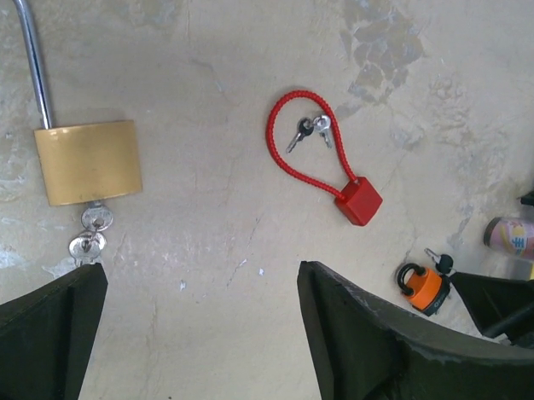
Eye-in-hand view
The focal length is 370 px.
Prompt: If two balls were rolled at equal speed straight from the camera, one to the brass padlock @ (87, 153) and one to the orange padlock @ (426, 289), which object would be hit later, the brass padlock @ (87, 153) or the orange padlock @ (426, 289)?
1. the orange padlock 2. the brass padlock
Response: 1

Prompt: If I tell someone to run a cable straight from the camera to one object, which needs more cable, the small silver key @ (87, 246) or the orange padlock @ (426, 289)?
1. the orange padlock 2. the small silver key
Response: 1

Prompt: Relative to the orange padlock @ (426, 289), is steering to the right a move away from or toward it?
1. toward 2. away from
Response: 1

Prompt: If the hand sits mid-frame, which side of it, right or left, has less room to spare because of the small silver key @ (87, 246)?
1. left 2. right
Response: 1

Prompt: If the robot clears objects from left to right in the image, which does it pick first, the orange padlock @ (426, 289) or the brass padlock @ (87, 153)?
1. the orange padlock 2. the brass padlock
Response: 2

